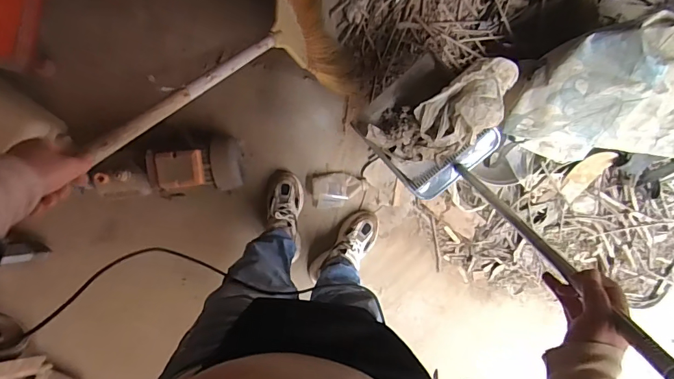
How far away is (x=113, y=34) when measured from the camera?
1.133 m

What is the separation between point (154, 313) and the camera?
4.110 ft

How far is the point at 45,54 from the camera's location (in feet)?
3.566

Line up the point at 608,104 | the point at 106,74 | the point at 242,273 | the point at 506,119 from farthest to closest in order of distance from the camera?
the point at 106,74 → the point at 506,119 → the point at 608,104 → the point at 242,273

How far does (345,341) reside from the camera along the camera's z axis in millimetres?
424

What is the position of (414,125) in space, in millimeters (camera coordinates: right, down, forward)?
(165, -136, 903)

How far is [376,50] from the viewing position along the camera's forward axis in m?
1.156

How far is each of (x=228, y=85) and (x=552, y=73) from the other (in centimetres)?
81.5

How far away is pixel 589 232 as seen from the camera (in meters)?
1.187

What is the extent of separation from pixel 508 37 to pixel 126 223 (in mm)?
1169

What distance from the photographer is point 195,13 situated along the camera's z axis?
3.832 feet

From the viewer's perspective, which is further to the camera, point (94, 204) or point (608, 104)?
point (94, 204)

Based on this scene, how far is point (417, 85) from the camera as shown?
94.1 cm

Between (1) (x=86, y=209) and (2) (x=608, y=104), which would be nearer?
(2) (x=608, y=104)

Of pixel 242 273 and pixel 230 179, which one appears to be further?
pixel 230 179

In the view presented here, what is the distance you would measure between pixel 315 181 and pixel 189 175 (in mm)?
334

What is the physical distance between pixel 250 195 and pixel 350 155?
1.026 ft

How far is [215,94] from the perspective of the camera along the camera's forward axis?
118.5cm

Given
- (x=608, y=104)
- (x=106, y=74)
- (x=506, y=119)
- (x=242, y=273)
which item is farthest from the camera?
(x=106, y=74)

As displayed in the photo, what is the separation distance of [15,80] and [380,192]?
987mm

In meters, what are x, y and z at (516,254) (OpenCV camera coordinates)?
(0.507, 0.184, 1.198)

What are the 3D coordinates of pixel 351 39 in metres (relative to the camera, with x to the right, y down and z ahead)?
(0.040, -0.412, 1.168)

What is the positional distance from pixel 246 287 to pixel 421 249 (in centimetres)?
65.1
